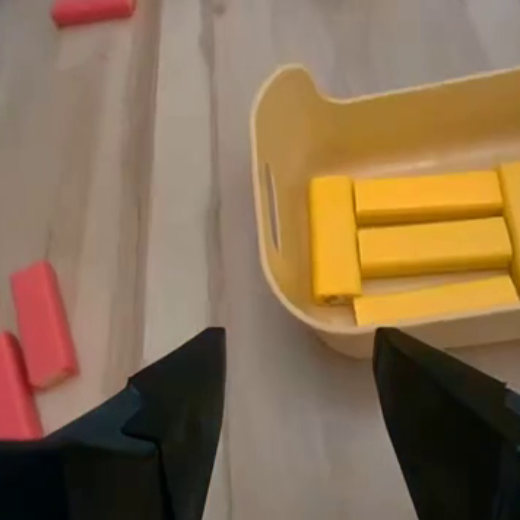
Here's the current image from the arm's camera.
Input: If this image is rotated 90 degrees clockwise, would the red block seen at [5, 396] end up above or below the gripper?
A: above
B: below
Output: A
Input: In the camera image, does the red block seen at [5, 396] fail to be on the gripper's left?
A: no
B: yes
Output: A
